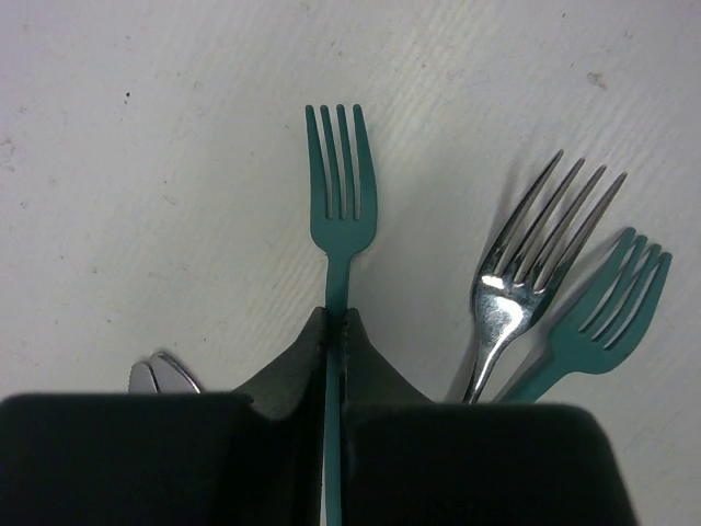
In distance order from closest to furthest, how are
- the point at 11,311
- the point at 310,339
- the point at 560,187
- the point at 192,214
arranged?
the point at 310,339, the point at 560,187, the point at 192,214, the point at 11,311

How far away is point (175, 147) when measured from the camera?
0.506 feet

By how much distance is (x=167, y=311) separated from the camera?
0.168 meters

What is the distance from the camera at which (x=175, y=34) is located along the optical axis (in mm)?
146

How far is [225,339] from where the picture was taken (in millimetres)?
166

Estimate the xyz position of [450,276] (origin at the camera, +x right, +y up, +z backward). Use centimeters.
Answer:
(3.2, -0.4, -14.8)

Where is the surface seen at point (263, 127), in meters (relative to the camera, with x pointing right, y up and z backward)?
(-0.033, 0.048, -0.148)

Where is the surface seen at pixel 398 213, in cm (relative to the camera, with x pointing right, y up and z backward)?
(1.4, 1.8, -14.6)

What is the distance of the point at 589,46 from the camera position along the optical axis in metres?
0.128

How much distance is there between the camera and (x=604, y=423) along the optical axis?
0.490 feet

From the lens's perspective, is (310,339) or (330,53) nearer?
(310,339)

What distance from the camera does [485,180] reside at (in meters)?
0.140

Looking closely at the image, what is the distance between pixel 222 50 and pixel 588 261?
0.466 feet

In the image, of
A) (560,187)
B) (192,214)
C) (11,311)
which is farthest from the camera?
(11,311)

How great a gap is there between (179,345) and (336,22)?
0.132 m

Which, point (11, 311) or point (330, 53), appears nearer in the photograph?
point (330, 53)

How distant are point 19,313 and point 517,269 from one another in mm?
201

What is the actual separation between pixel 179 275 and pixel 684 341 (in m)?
0.180

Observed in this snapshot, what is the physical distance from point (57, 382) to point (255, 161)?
0.132 metres

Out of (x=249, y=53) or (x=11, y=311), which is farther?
(x=11, y=311)

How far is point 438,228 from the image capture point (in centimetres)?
14.5

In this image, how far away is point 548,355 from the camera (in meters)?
0.147

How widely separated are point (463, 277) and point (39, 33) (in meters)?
0.176
